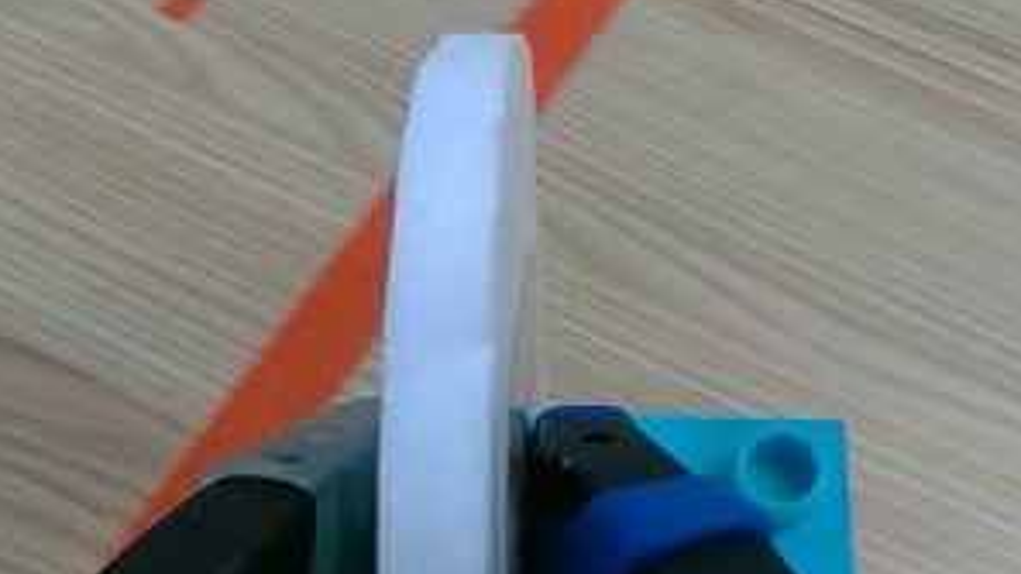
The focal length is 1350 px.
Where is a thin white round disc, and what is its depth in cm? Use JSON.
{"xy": [465, 369], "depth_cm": 9.6}
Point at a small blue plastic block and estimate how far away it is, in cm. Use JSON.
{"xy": [785, 469], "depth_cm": 13.6}
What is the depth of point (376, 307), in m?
0.297
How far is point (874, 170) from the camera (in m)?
0.322
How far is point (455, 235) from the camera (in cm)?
9.9
